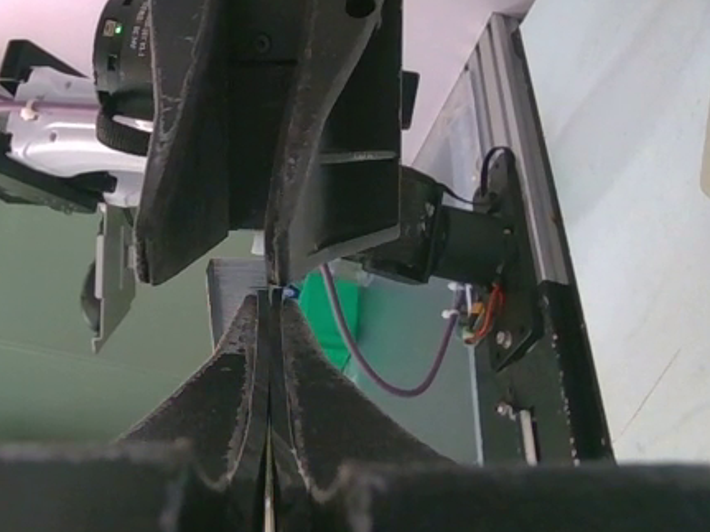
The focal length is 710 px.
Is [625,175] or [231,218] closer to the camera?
[231,218]

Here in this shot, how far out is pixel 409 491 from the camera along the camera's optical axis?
3.3cm

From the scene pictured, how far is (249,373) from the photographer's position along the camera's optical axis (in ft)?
0.320

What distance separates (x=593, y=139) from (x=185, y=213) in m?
0.447

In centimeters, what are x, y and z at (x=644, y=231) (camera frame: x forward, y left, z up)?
(45.9, -17.8, 2.2)

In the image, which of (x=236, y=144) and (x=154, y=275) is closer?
(x=154, y=275)

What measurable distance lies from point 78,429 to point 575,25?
1828mm

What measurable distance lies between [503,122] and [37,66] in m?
0.432

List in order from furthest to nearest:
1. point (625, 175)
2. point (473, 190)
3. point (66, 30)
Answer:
point (66, 30), point (473, 190), point (625, 175)

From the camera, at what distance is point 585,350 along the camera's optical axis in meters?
0.513

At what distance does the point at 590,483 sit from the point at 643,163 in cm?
48.0

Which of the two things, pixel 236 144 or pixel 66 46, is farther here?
pixel 66 46

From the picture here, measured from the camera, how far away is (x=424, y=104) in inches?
35.24

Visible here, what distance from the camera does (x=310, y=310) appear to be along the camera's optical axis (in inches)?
41.79

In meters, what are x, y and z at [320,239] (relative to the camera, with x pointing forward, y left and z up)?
(0.177, 0.009, 0.007)

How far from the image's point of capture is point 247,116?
0.682ft

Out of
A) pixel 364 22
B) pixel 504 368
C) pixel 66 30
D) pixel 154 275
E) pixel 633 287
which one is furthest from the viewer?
pixel 66 30

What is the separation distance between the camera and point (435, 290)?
2.600 ft

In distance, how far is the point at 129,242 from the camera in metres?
0.978

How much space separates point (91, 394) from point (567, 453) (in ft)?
5.490

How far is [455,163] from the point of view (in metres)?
0.802

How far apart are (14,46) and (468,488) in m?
0.496

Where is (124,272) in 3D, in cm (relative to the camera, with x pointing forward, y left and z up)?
(93.7, 31.3, -0.9)
